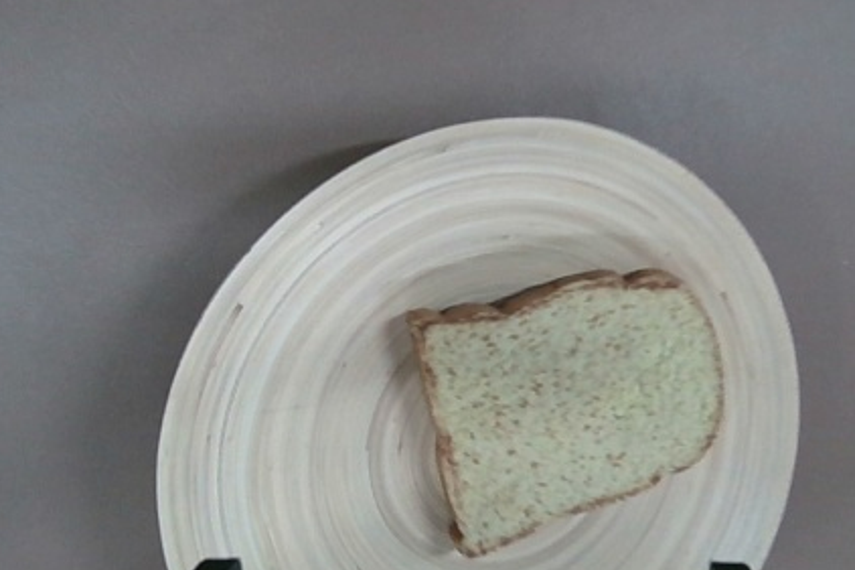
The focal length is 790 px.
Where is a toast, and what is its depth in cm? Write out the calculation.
Position in the image: (570, 406)
Endpoints: (436, 436), (720, 371)
Apparent span = sqrt((720 - 436)^2 + (436 - 371)^2) = 291 px
Actual span ≈ 13.9 cm
Distance = focal length * actual span / apparent span = 790 * 13.9 / 291 = 37.7 cm
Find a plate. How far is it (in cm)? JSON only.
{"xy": [317, 483], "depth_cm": 33.7}
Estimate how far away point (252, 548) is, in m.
0.320
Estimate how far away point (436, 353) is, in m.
0.334
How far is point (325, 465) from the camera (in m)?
0.339
